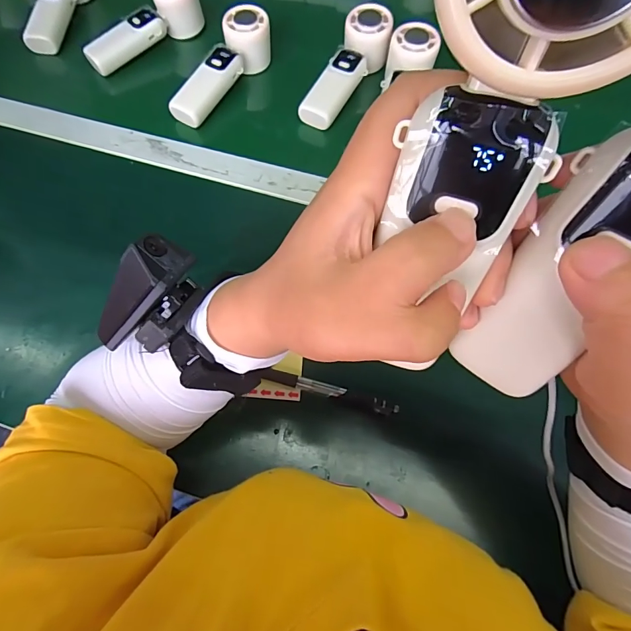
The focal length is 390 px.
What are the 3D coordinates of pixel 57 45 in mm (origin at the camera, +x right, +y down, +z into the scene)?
(-341, -357, 484)

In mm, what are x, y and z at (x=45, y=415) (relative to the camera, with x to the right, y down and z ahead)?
(-160, 59, 223)

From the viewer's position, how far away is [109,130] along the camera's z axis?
17.42 inches

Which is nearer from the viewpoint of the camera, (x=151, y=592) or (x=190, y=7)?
(x=151, y=592)

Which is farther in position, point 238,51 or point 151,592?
point 238,51

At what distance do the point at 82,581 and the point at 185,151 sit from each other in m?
0.411

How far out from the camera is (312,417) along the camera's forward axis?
48.1 centimetres

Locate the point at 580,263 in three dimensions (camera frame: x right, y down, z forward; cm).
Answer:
(8.0, -1.6, 12.7)

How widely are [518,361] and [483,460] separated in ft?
1.018

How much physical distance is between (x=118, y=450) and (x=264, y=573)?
108 millimetres

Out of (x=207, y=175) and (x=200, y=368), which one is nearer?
(x=200, y=368)

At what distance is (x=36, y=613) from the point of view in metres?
0.143

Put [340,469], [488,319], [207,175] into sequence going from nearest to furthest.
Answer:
[488,319] → [340,469] → [207,175]

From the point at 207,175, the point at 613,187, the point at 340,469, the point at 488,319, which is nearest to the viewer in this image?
the point at 613,187

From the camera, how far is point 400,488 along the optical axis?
0.328m

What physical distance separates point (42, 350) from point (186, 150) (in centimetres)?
26.2

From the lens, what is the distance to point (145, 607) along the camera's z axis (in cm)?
16.3

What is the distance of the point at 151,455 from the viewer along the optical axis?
9.75 inches

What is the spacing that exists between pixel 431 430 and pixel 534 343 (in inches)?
12.89

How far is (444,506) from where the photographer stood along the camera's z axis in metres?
0.421

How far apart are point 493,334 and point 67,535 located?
8.09 inches

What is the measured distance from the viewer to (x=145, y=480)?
235mm

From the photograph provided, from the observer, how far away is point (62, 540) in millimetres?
169
